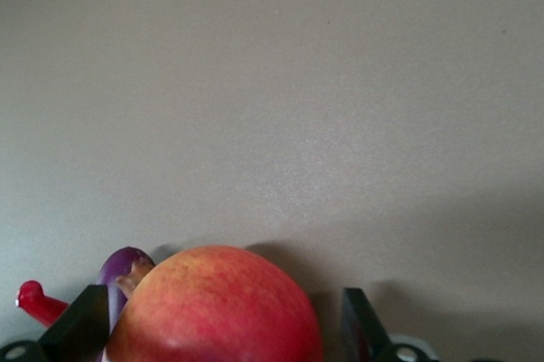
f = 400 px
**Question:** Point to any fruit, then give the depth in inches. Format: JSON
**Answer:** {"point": [217, 325], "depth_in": 4.8}

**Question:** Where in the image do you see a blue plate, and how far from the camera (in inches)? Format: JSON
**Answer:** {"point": null, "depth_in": null}

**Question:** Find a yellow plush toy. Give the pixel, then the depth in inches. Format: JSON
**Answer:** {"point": null, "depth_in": null}

